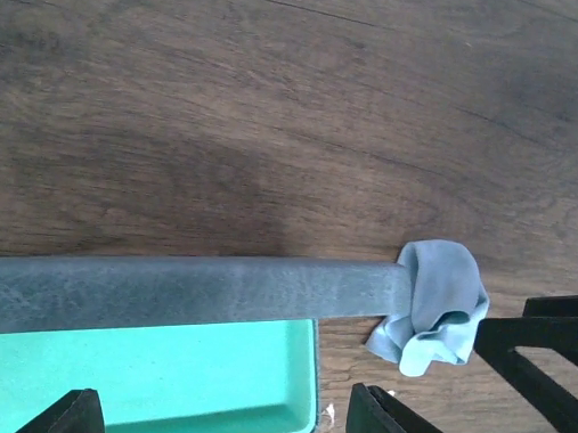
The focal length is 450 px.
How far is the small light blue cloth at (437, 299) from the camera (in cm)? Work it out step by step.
True size ≈ 7.7 cm
Edges: (409, 375), (458, 244)
Apparent size = sqrt((458 - 409)^2 + (375 - 244)^2) = 140 px
Distance = focal length * true size / apparent size = 450 * 7.7 / 140 = 24.8 cm
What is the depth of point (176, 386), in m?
0.20
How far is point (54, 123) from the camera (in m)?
0.20
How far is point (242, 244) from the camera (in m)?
0.22
